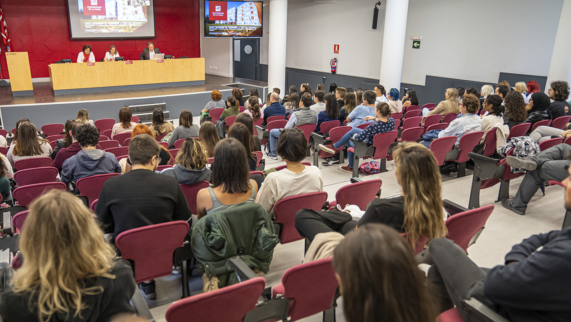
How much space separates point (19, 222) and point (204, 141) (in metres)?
1.79

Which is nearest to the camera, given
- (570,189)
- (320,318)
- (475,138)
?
(570,189)

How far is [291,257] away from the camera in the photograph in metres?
3.50

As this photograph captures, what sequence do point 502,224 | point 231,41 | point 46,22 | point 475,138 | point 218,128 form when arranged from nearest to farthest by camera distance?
point 502,224, point 475,138, point 218,128, point 46,22, point 231,41

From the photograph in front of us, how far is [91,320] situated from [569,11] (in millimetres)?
9559

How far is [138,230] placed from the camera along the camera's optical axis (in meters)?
2.35

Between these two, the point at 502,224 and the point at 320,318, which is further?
the point at 502,224

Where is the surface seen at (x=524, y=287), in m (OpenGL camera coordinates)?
(0.91, -0.48, -1.50)

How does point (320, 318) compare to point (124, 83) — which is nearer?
point (320, 318)

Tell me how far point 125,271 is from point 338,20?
13.4 metres

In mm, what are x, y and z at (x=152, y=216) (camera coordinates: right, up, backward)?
(-893, -370, -2629)

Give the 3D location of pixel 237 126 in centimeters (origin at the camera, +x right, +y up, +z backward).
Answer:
(-48, 35, -390)

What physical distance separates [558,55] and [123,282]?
933 cm

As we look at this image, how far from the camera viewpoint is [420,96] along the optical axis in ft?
39.0

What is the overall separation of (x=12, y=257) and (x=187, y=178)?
51.6 inches

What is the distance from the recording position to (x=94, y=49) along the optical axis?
14.2m

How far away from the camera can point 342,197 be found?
10.2 ft

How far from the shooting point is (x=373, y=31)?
12587 millimetres

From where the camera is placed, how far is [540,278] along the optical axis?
146 cm

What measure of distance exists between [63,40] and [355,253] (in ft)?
50.9

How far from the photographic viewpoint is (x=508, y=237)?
384 centimetres

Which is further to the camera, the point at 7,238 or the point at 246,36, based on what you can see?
the point at 246,36

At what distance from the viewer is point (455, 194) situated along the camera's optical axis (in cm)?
490
